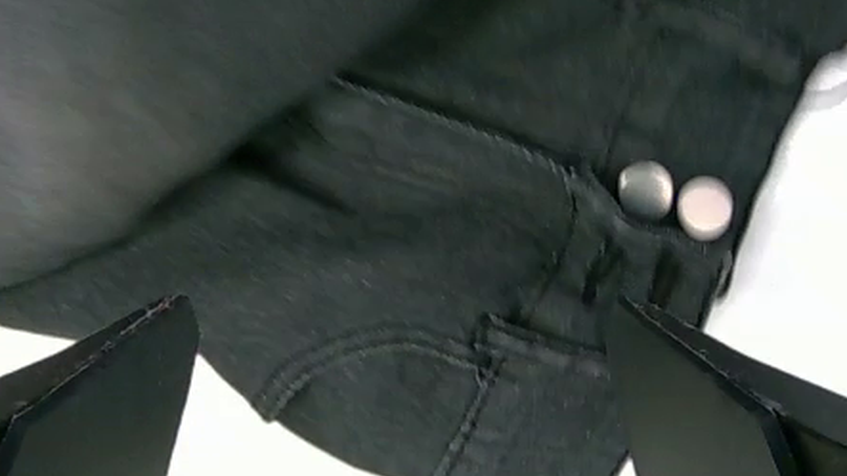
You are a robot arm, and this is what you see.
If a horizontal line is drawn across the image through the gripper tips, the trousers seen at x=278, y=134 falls above it.
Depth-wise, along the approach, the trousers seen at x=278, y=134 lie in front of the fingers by 11.0 centimeters.
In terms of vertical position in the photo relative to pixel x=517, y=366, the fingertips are further up.
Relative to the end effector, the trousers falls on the left.
